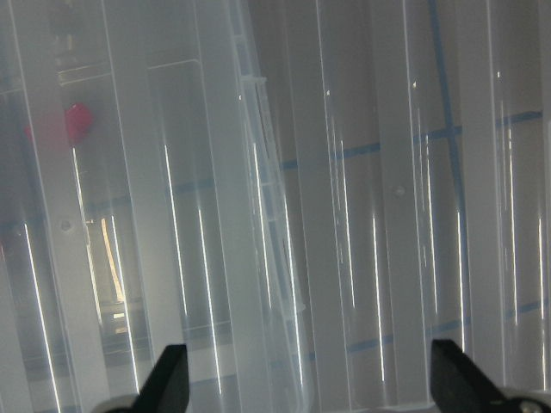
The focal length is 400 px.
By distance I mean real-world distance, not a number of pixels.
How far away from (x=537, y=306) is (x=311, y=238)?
1.024 feet

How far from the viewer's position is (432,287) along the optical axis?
1.640ft

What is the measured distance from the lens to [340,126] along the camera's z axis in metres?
0.468

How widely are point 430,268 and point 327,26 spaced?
1.034 feet

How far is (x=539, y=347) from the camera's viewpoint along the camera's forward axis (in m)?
0.522

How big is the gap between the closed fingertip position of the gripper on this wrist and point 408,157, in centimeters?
28.8

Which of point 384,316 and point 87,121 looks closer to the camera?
point 87,121

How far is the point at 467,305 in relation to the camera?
509 mm

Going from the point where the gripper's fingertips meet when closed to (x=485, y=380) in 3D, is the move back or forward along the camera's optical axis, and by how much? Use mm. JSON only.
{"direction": "back", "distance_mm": 48}

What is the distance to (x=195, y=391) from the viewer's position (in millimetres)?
481

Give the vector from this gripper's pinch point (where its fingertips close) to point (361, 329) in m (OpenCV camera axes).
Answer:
(0.094, 0.096, 0.342)

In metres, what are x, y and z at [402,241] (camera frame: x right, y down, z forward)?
(0.131, 0.035, 0.416)

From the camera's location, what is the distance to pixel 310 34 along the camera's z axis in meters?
0.450

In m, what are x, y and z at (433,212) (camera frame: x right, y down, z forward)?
(0.192, 0.006, 0.489)

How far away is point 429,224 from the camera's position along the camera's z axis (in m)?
0.490

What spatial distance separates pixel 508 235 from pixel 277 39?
0.369 m

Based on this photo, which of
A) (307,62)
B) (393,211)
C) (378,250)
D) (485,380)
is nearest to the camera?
(485,380)

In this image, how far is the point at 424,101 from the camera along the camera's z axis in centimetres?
47.2

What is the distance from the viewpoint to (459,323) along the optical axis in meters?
0.510

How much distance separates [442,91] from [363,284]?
0.250m

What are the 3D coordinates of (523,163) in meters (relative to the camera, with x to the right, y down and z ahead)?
(0.301, -0.055, 0.488)

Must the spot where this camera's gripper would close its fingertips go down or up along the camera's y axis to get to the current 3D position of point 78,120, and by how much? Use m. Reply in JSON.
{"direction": "up", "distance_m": 0.149}

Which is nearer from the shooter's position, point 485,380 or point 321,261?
point 485,380

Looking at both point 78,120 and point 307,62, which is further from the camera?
point 307,62

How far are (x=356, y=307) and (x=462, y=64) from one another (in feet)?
0.981

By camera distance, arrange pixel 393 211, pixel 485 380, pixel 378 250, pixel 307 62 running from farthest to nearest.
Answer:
pixel 378 250 → pixel 307 62 → pixel 393 211 → pixel 485 380

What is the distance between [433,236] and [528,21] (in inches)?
10.82
